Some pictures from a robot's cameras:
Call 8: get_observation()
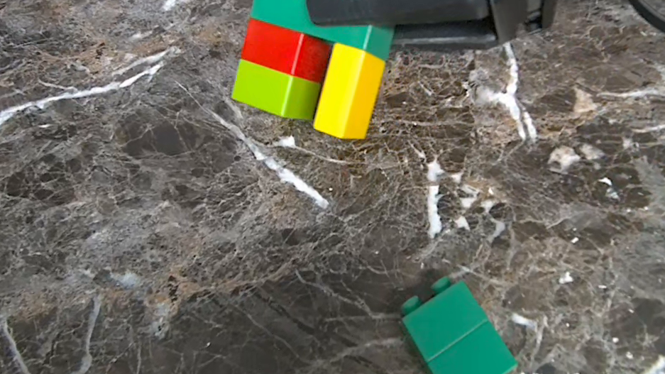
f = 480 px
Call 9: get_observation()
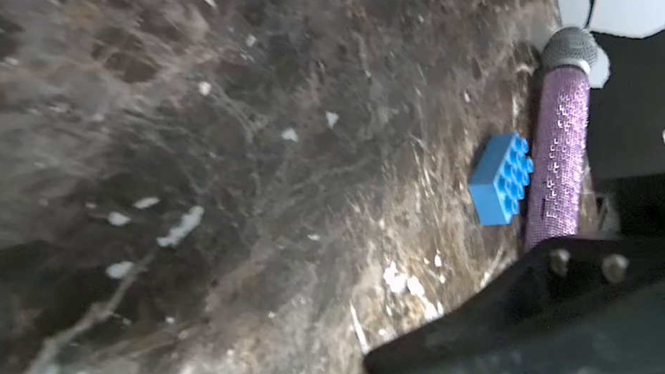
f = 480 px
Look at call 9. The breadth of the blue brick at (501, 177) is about 39 mm.
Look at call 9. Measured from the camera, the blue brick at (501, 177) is 319 mm away.
